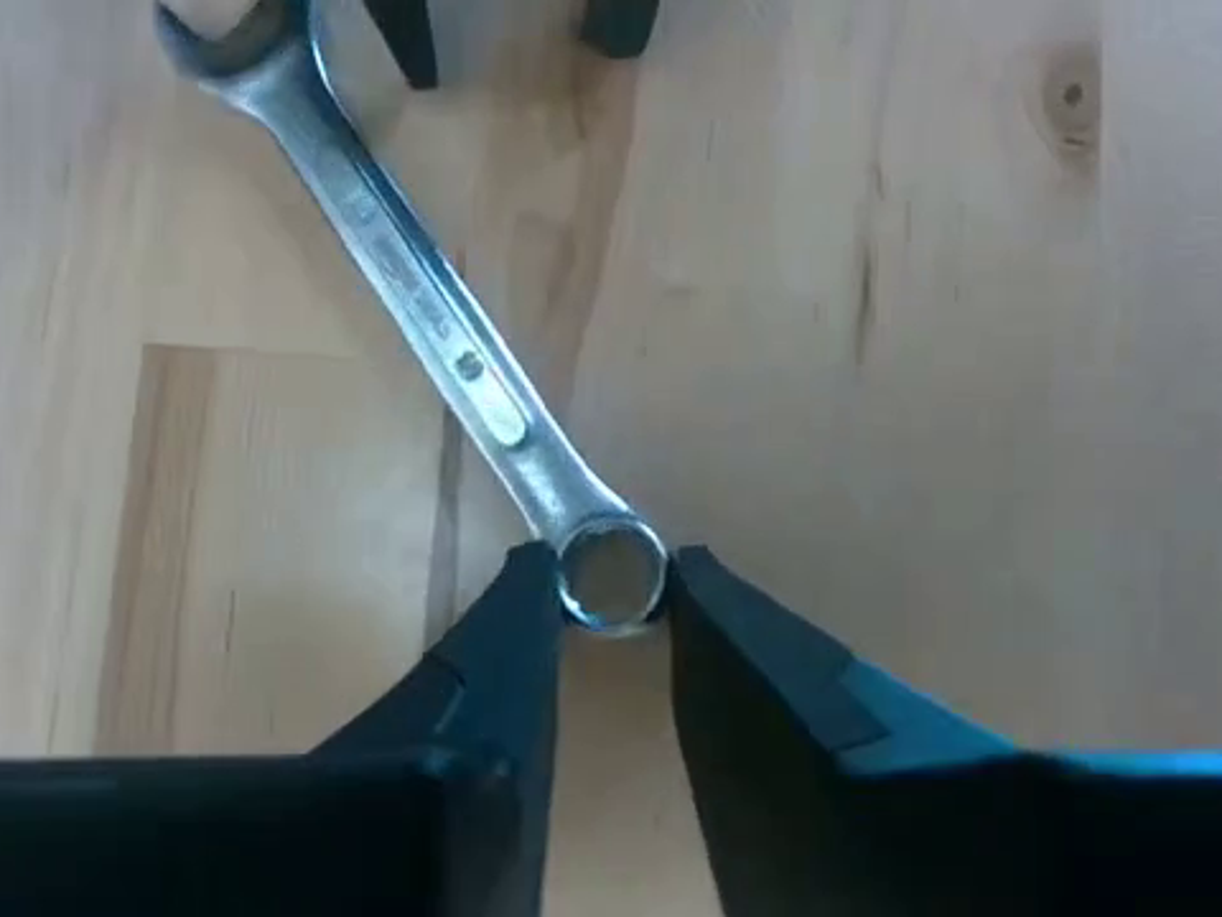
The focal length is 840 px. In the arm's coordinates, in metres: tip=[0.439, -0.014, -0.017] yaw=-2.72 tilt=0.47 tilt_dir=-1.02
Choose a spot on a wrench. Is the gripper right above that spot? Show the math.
Wrench: at (255, 67)
Spot straight below the gripper: (644, 593)
Offset right in the image: about -0.050 m
Offset up in the image: about 0.069 m
Image right, in the arm's axes = (cos(yaw), sin(yaw)) = (cos(-2.72), sin(-2.72)) = (-0.912, -0.409)
Image up, in the arm's axes = (-sin(yaw), cos(yaw)) = (0.409, -0.912)
Move = offset right * image right + offset up * image up = -0.050 * (-0.912, -0.409) + 0.069 * (0.409, -0.912) = (0.074, -0.042) m
Goal = tip + move = (0.439, -0.014) + (0.074, -0.042) = (0.513, -0.056) m
Length of the move = sqrt(0.074^2 + (-0.042)^2) = 0.085 m
Lined up (within 0.02 m)? 0.085 >= 0.02, so no
